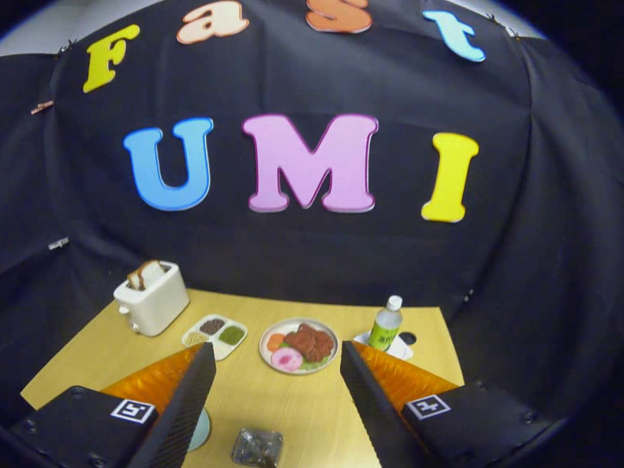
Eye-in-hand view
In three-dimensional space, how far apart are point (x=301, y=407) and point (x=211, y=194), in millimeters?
664mm
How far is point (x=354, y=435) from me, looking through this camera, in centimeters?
34.8cm
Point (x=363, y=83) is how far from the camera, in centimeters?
52.9cm
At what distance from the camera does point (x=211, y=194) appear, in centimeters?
68.5cm
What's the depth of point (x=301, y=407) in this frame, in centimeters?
42.3cm
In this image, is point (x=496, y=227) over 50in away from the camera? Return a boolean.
false
